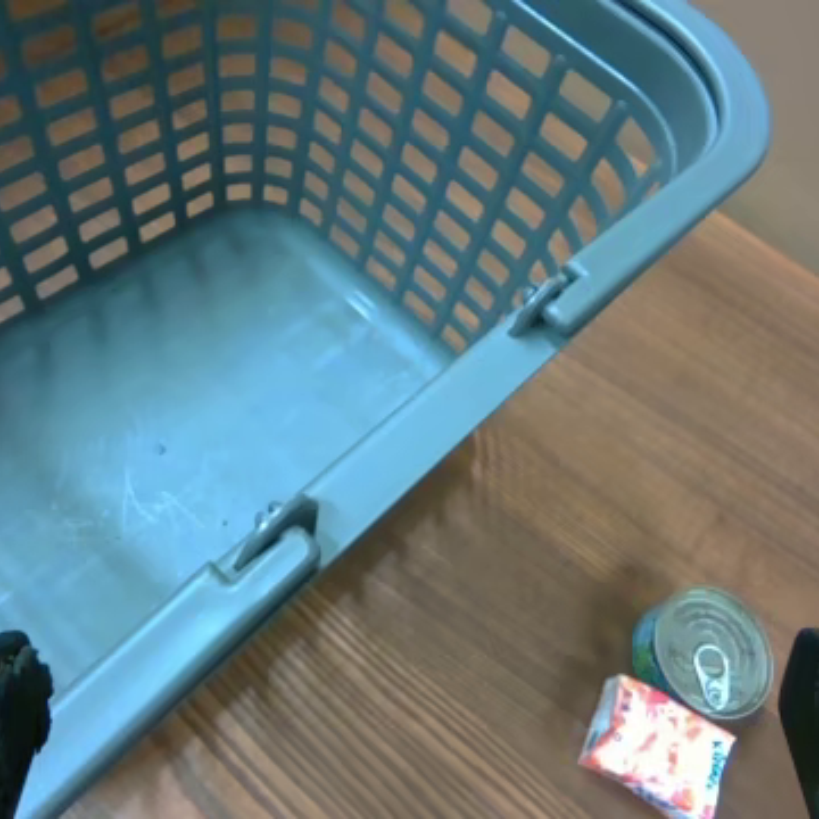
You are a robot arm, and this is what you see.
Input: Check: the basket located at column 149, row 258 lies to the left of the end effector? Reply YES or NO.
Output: YES
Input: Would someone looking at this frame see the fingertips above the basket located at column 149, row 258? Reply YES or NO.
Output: NO
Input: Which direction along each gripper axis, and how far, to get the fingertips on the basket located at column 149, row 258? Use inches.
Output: left: 6.7 inches, down: 1.9 inches and forward: 15.7 inches
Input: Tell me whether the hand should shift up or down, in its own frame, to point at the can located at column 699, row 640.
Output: down
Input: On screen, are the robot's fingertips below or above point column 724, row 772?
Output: above
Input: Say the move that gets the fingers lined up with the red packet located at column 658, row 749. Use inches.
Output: right: 5.2 inches and down: 10.5 inches
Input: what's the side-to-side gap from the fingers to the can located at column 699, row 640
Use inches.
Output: right: 6.6 inches
